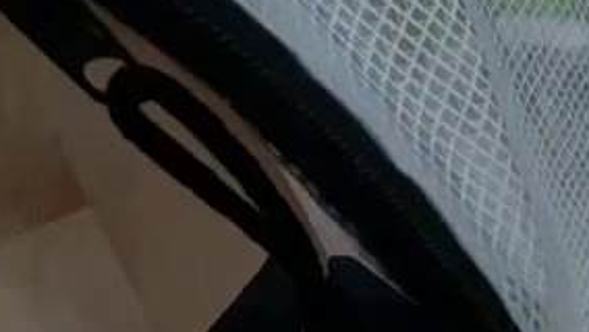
nearer the camera, pixel (x=260, y=283) or pixel (x=7, y=67):
Pixel (x=260, y=283)
depth of pixel (x=206, y=239):
0.201 m
pixel (x=38, y=92) camera depth:
0.200 m
camera-to-pixel (x=54, y=169) distance:
0.194 m
camera range to pixel (x=127, y=231):
0.195 m
